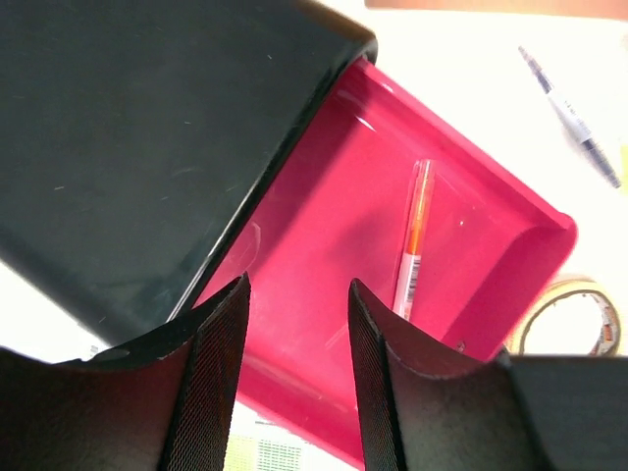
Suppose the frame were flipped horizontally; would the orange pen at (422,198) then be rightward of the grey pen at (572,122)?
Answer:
yes
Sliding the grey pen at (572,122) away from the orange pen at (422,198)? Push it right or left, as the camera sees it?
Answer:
right
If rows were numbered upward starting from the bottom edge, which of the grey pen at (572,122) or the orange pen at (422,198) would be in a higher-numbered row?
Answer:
the grey pen
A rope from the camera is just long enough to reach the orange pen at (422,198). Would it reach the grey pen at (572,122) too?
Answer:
no
